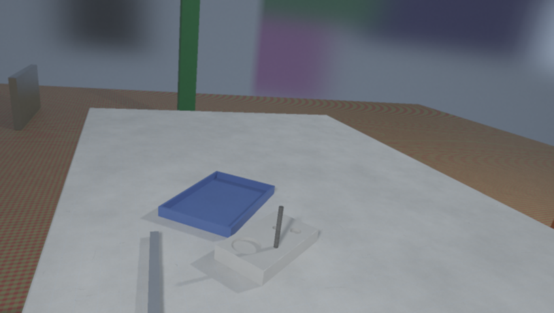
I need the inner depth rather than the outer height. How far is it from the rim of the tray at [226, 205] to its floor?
0.9cm.
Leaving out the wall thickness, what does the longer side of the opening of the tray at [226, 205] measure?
12.5cm.
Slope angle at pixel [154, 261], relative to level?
0°.
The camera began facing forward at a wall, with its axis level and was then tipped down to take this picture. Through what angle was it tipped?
19°.
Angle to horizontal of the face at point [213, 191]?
0°.
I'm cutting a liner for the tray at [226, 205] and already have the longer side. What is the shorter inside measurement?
8.4cm.
